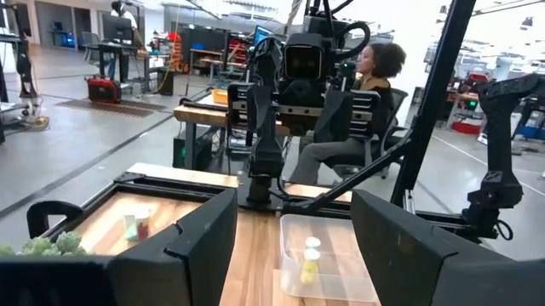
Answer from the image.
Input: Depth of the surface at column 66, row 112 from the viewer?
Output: ~155.6in
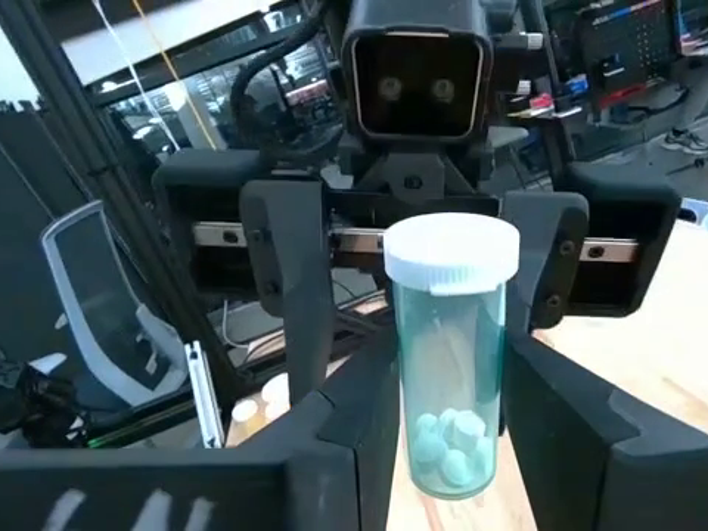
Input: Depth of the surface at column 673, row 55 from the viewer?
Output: ~81.8in
